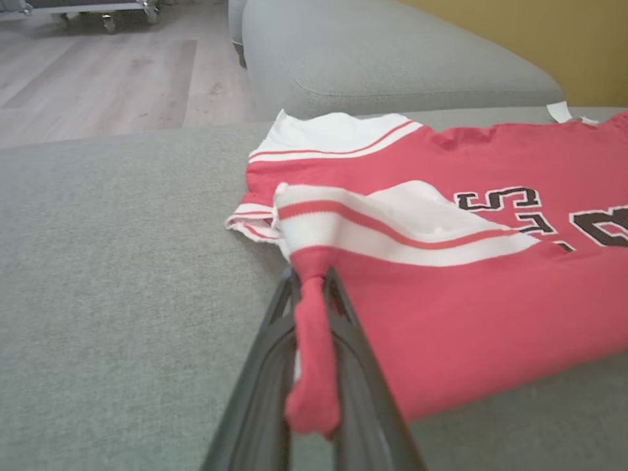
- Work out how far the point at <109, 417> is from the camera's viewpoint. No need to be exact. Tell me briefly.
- About 123 mm.
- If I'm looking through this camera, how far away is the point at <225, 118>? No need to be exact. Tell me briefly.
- Its depth is about 1189 mm.
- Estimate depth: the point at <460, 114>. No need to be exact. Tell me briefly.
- Somewhere near 386 mm.
